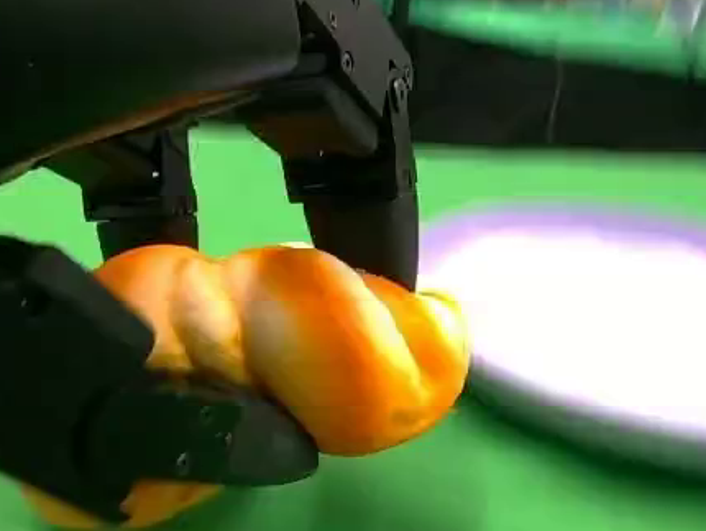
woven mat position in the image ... not in frame
can see the plate ... 1
